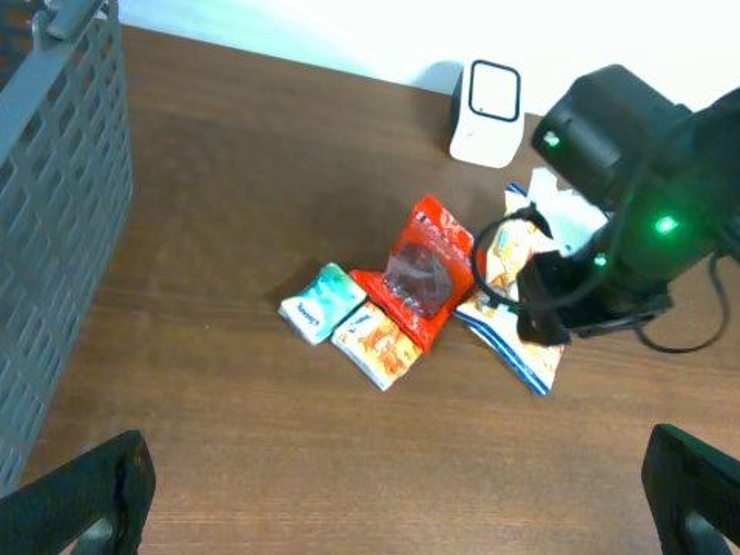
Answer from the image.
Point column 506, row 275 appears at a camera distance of 55 centimetres.
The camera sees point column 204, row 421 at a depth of 44 centimetres.
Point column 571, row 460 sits 49 centimetres from the camera.
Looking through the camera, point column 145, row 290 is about 49 centimetres away.
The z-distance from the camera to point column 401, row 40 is 69 centimetres.
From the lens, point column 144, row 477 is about 10 centimetres away.
